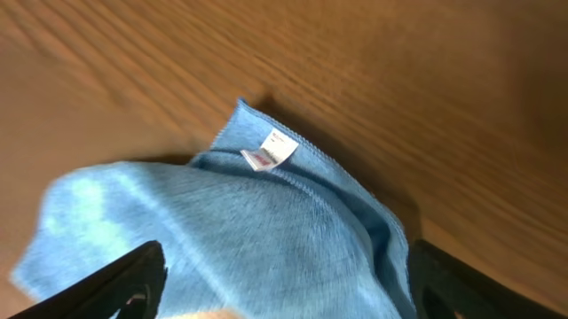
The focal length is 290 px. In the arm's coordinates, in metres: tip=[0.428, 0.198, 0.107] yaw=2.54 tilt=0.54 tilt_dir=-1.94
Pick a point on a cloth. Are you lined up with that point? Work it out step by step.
Cloth: at (280, 238)
Where the gripper would land: (301, 224)
Error right in the picture ~ -0.014 m
Error up in the picture ~ -0.010 m
Picture right, in the arm's axes = (cos(yaw), sin(yaw)) = (cos(2.54), sin(2.54)) = (-0.824, 0.566)
Picture up, in the arm's axes = (-sin(yaw), cos(yaw)) = (-0.566, -0.824)
Move = error right * picture right + error up * picture up = -0.014 * (-0.824, 0.566) + (-0.010) * (-0.566, -0.824) = (0.017, 0.000) m
Goal = tip + move = (0.428, 0.198) + (0.017, 0.000) = (0.445, 0.198) m
Length of the move = sqrt(0.017**2 + 0.000**2) = 0.017 m
Lined up (within 0.02 m)? 0.017 < 0.02, so yes
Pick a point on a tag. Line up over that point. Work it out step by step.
Tag: at (264, 159)
Where the gripper would land: (301, 224)
Error right in the picture ~ -0.027 m
Error up in the picture ~ 0.045 m
Picture right, in the arm's axes = (cos(yaw), sin(yaw)) = (cos(2.54), sin(2.54)) = (-0.824, 0.566)
Picture up, in the arm's axes = (-sin(yaw), cos(yaw)) = (-0.566, -0.824)
Move = error right * picture right + error up * picture up = -0.027 * (-0.824, 0.566) + 0.045 * (-0.566, -0.824) = (-0.003, -0.052) m
Goal = tip + move = (0.428, 0.198) + (-0.003, -0.052) = (0.425, 0.146) m
Length of the move = sqrt((-0.003)**2 + (-0.052)**2) = 0.052 m
Lined up before the move (within 0.02 m)? 0.052 >= 0.02, so no
